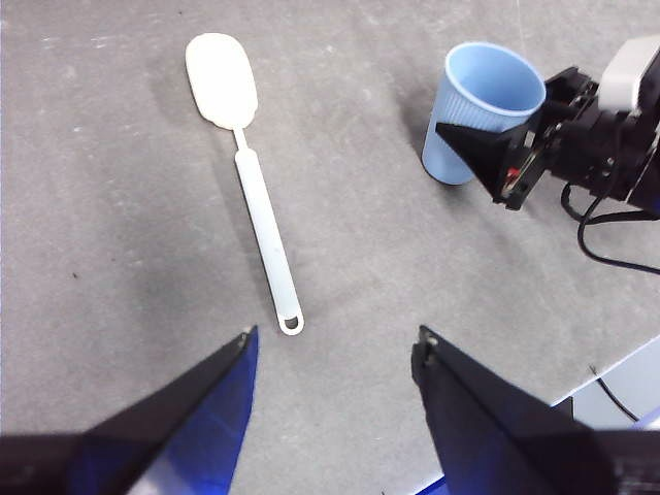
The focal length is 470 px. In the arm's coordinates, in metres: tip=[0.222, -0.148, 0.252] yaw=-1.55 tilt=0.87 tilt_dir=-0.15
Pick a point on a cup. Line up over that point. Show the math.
Cup: at (491, 90)
Spot straight below the gripper: (270, 450)
Error right in the image: about 0.175 m
Error up in the image: about 0.300 m
Image right, in the arm's axes = (cos(yaw), sin(yaw)) = (cos(-1.55), sin(-1.55)) = (0.021, -1.000)
Image up, in the arm's axes = (-sin(yaw), cos(yaw)) = (1.000, 0.021)
Move = error right * image right + error up * image up = 0.175 * (0.021, -1.000) + 0.300 * (1.000, 0.021) = (0.304, -0.169) m
Target = tip + move = (0.222, -0.148) + (0.304, -0.169) = (0.526, -0.317) m
Distance to move = sqrt(0.304^2 + (-0.169)^2) = 0.348 m
Lined up before the move (within 0.02 m)? 0.348 >= 0.02, so no
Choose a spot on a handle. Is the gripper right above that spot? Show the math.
Handle: at (283, 289)
Spot straight below the gripper: (270, 450)
Error right in the image: about 0.000 m
Error up in the image: about 0.116 m
Image right, in the arm's axes = (cos(yaw), sin(yaw)) = (cos(-1.55), sin(-1.55)) = (0.021, -1.000)
Image up, in the arm's axes = (-sin(yaw), cos(yaw)) = (1.000, 0.021)
Move = error right * image right + error up * image up = 0.000 * (0.021, -1.000) + 0.116 * (1.000, 0.021) = (0.116, 0.002) m
Target = tip + move = (0.222, -0.148) + (0.116, 0.002) = (0.338, -0.146) m
Distance to move = sqrt(0.116^2 + 0.002^2) = 0.116 m
Lined up (within 0.02 m)? 0.116 >= 0.02, so no
